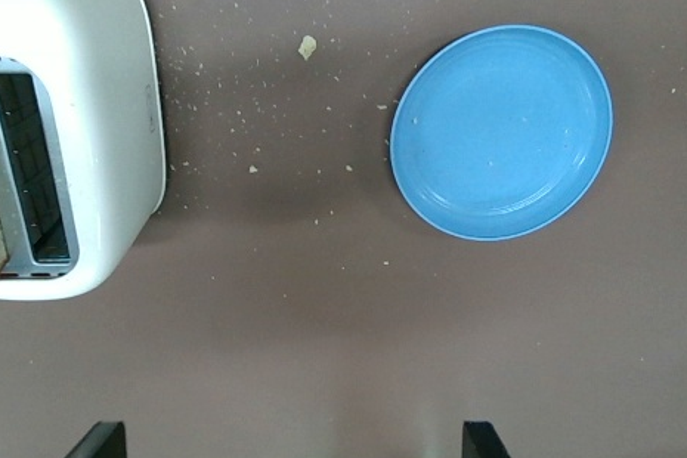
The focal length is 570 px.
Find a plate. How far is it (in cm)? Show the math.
Pixel: (503, 123)
Edges: (419, 215), (584, 50)
Span in pixels = √((584 - 419)² + (215 - 50)²) = 233 px
True span ≈ 19.9 cm
Distance = focal length · true span / span in pixels = 570 · 19.9 / 233 = 48.7 cm
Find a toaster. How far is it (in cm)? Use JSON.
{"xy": [37, 25], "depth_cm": 32.3}
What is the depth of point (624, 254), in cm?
58.5
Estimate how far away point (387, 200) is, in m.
0.550
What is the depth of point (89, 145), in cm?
35.5
